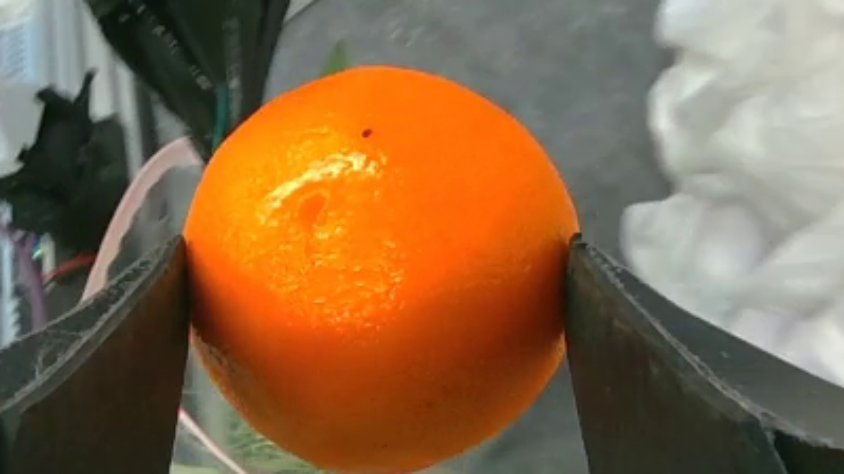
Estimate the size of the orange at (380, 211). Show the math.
Physical size ≈ 6.9 cm
Endpoints: (380, 68), (380, 472)
Size in the image = 472 - 68 = 404 px
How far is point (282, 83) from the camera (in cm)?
73.7
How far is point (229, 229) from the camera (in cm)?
13.3
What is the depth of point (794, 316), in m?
0.38
